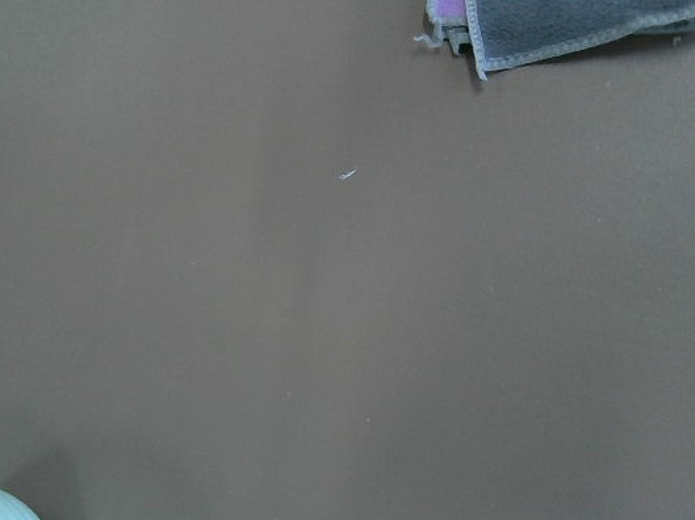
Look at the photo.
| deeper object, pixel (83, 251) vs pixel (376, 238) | pixel (83, 251) |
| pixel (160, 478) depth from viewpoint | 329 millimetres |
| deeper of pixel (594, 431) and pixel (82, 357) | pixel (82, 357) |
